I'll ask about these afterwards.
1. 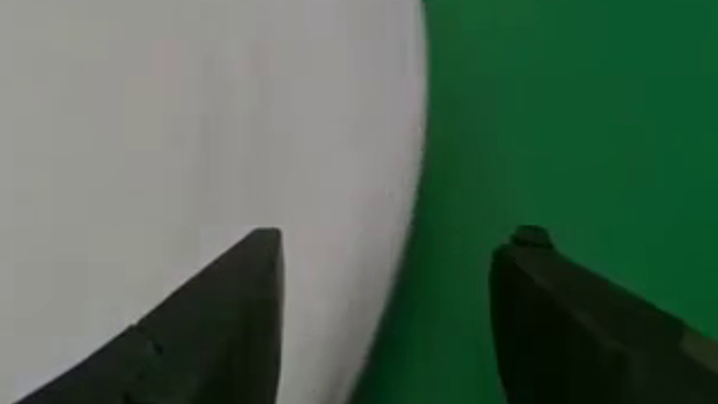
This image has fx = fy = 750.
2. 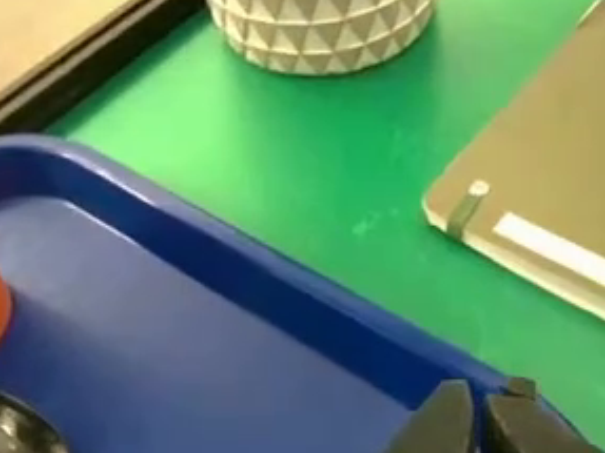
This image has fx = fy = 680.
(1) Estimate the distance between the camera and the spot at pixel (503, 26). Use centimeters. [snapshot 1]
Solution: 16.9 centimetres.
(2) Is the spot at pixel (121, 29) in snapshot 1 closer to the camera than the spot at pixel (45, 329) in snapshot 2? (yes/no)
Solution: Yes.
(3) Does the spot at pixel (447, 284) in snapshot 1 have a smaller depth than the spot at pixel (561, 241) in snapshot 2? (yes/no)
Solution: Yes.
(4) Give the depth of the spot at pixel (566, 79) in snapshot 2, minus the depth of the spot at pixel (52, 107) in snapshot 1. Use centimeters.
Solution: 16.1 centimetres.
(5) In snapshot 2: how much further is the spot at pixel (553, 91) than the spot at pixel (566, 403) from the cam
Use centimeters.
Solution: 8.5 centimetres.
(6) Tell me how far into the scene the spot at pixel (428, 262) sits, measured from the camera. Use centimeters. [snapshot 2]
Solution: 28.8 centimetres.
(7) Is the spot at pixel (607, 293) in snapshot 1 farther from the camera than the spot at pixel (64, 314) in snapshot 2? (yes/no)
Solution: No.
